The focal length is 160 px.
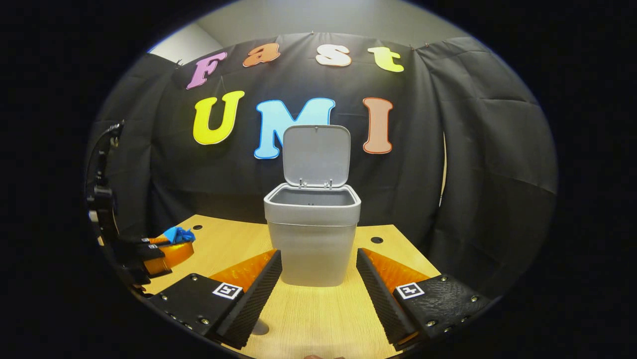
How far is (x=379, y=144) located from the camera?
63.6cm

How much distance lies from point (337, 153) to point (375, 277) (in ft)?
1.215

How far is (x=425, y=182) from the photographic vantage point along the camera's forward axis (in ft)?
2.120

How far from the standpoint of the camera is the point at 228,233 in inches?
21.84

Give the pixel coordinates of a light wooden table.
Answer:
(318, 319)

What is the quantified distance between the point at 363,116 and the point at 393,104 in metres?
0.182

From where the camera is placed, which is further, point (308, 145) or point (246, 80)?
point (246, 80)

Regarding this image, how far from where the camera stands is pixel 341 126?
15.25 inches

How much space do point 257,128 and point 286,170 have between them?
31.5 cm

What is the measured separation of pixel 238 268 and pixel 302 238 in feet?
0.658

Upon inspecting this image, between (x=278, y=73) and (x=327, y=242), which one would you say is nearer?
(x=327, y=242)

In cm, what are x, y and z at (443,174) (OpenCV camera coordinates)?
(59.8, -5.3, 58.8)

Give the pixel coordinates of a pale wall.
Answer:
(318, 17)

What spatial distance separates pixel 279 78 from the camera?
1.769ft

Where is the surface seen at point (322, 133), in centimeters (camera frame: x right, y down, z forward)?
(0.6, -15.1, 39.8)

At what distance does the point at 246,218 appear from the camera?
2.270ft

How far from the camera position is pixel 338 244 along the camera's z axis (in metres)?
0.294

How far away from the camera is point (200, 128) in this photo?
547 millimetres

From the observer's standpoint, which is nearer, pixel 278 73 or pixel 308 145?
pixel 308 145
